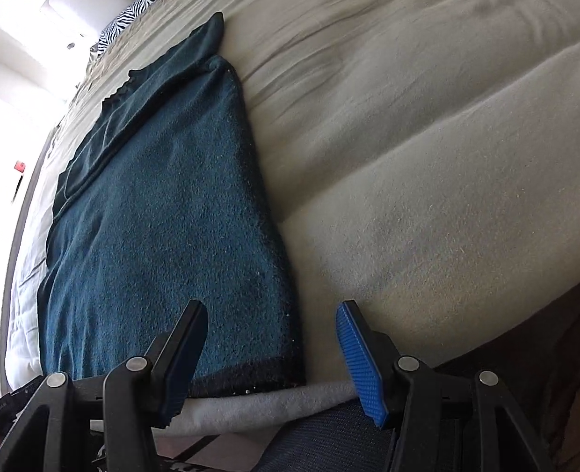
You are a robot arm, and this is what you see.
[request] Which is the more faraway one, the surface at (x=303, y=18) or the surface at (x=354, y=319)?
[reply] the surface at (x=303, y=18)
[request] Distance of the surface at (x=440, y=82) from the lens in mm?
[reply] 157 millimeters
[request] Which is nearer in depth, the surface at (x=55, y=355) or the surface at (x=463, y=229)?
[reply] the surface at (x=463, y=229)
